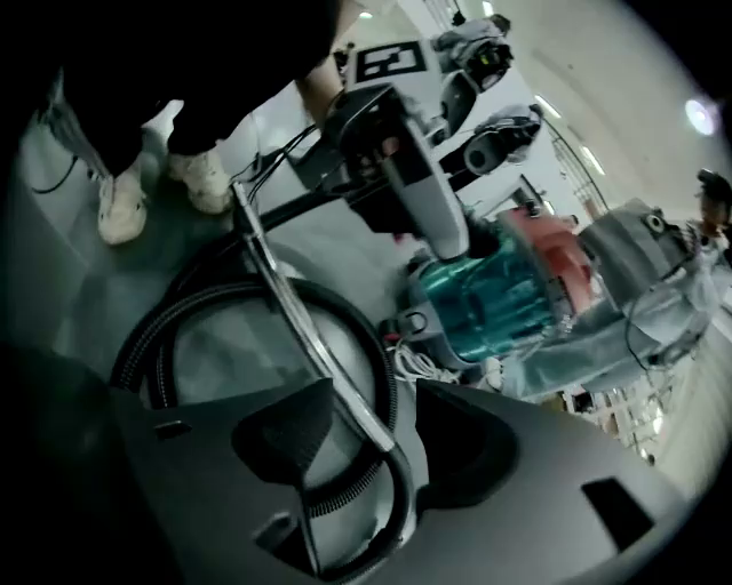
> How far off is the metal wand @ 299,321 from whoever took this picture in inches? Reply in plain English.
9.2 in from the camera.
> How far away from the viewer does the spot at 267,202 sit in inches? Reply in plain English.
It's about 15.2 in away.
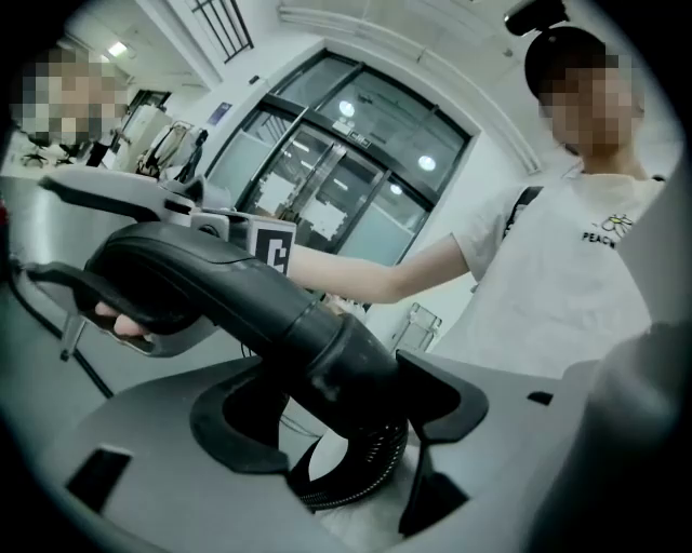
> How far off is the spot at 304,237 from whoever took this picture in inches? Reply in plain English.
97.6 in from the camera.
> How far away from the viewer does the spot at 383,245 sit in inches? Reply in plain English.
It's about 102.0 in away.
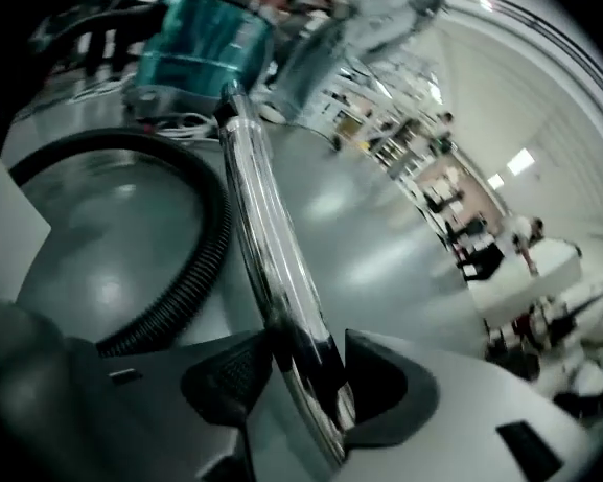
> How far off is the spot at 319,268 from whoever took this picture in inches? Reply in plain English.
10.7 in from the camera.
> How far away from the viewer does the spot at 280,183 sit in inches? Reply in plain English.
It's about 14.3 in away.
